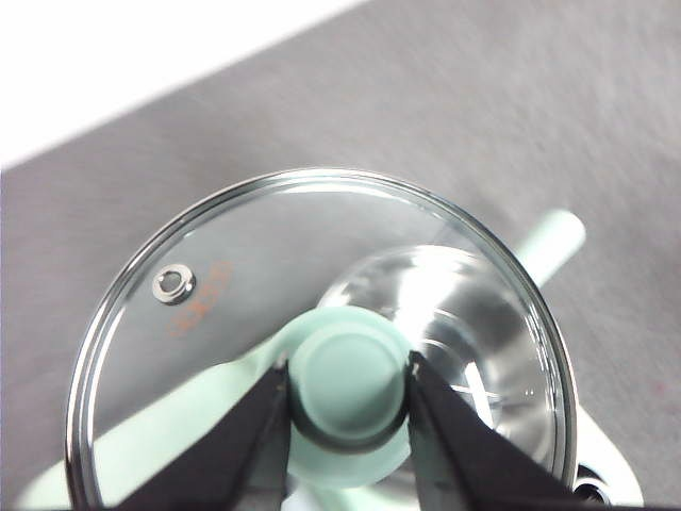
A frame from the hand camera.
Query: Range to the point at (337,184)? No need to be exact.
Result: 177 mm
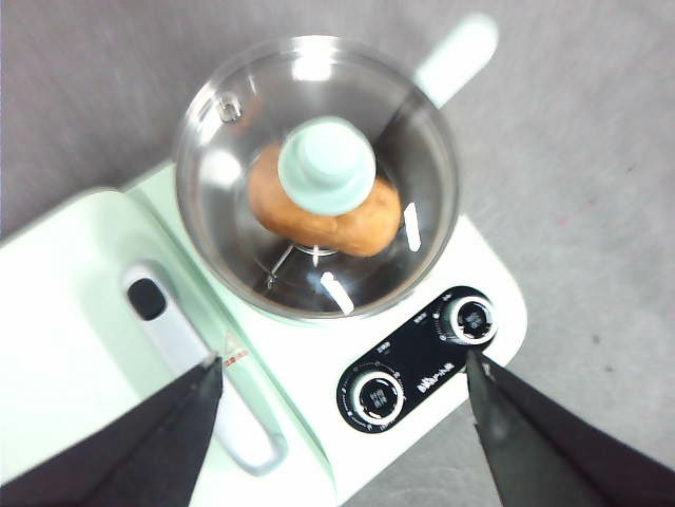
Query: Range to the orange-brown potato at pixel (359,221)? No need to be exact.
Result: 269 mm
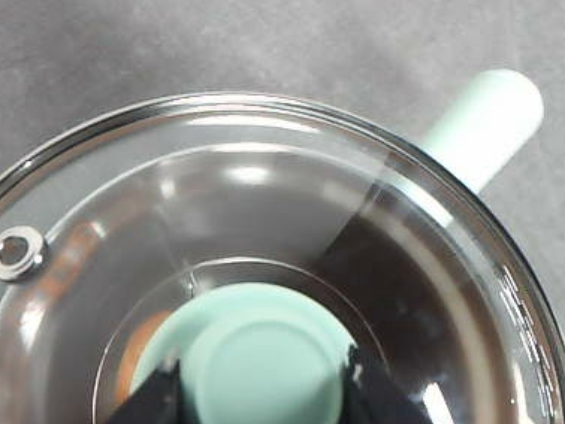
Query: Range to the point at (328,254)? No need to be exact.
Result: 180 mm
